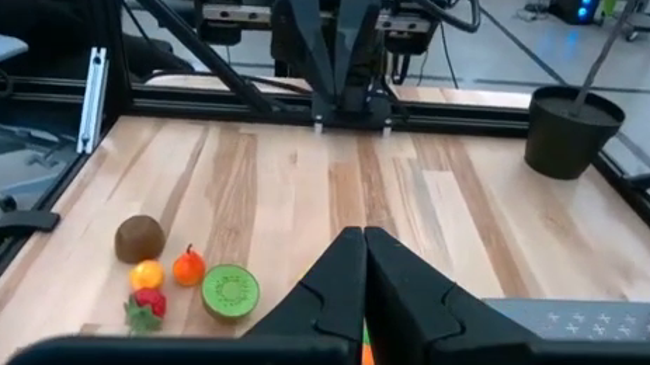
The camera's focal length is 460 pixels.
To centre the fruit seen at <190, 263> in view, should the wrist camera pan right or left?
left
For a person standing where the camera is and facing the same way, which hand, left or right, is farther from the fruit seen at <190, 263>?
right
